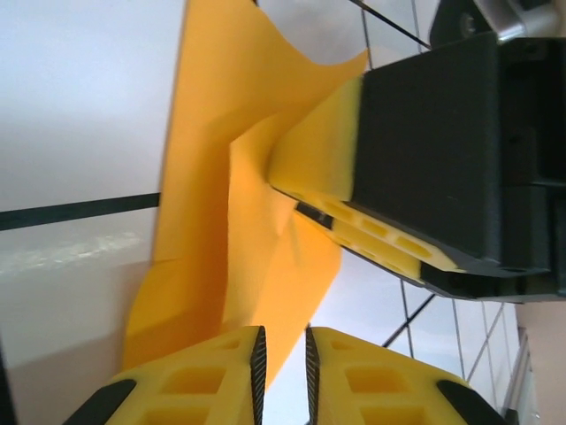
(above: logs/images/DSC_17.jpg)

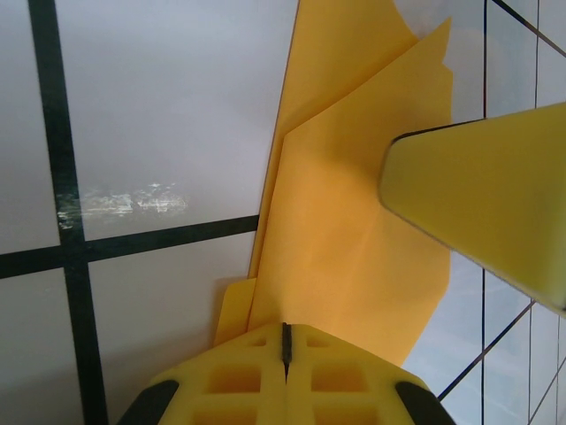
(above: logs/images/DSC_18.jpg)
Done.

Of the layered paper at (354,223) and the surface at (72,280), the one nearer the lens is the surface at (72,280).
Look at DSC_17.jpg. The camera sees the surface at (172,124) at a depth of 0.106 m.
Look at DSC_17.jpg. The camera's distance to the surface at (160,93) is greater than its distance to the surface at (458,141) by 0.022 m.
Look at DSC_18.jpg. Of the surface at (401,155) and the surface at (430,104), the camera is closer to the surface at (401,155).
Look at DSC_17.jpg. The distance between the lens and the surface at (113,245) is 0.090 m.
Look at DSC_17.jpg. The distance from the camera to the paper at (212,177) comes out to 0.116 m.
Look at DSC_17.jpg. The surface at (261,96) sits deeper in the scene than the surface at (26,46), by 0.057 m.
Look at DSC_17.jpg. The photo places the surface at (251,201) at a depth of 0.124 m.
